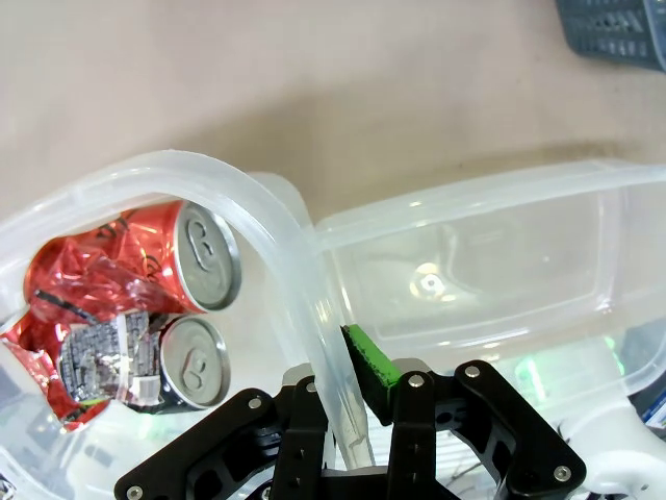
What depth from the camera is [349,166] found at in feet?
0.94

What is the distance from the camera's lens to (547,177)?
272 mm

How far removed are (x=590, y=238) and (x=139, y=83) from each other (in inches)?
16.51

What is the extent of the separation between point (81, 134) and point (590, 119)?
1.478 ft

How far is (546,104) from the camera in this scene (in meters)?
0.24

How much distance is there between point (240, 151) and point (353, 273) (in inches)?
5.54

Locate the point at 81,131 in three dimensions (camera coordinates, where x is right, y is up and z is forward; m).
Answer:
(-0.237, 0.119, 0.288)

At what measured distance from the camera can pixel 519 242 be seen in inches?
11.87

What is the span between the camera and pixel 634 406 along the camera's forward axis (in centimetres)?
35.5

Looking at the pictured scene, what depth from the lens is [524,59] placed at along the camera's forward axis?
23.1 centimetres

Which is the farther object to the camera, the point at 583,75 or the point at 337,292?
the point at 337,292

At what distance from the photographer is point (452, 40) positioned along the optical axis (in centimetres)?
23.3

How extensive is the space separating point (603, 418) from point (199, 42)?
0.58 meters

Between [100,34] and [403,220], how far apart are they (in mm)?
314

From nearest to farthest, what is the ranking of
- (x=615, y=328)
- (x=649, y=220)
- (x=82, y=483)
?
(x=649, y=220) < (x=615, y=328) < (x=82, y=483)

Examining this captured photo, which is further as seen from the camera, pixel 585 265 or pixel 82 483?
pixel 82 483

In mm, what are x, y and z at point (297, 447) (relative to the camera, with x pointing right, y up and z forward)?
(-9, -47, 86)

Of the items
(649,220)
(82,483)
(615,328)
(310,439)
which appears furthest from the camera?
(82,483)

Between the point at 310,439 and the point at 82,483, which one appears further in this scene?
the point at 82,483

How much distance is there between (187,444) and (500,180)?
0.921 feet

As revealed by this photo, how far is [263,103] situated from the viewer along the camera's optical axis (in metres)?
0.27

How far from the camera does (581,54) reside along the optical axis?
0.22 metres

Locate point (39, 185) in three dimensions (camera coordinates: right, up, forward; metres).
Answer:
(-0.321, 0.079, 0.319)
